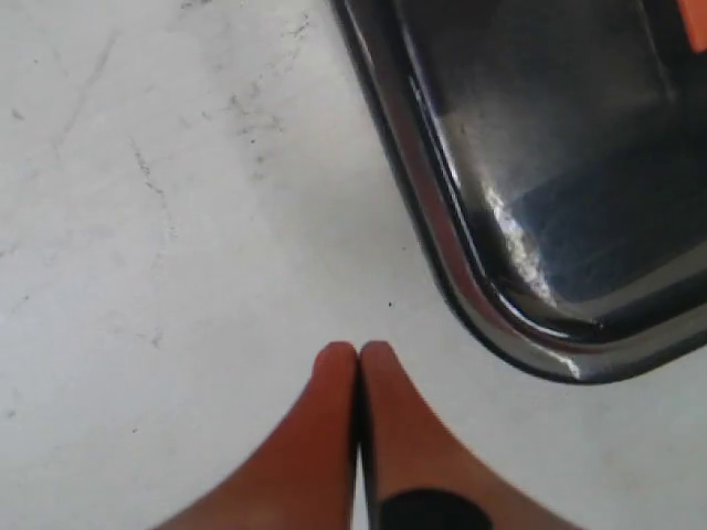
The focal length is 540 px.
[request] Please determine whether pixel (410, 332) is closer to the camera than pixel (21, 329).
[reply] no
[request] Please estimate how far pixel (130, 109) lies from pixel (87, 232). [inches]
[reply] 1.6 inches
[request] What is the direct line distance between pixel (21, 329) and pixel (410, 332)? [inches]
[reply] 5.1 inches
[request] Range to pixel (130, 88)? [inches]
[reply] 6.8 inches
